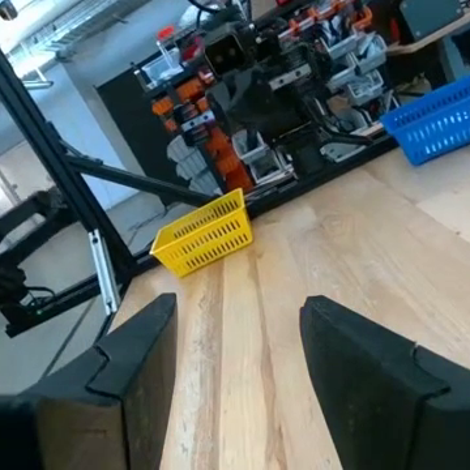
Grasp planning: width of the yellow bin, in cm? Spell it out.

fourteen centimetres

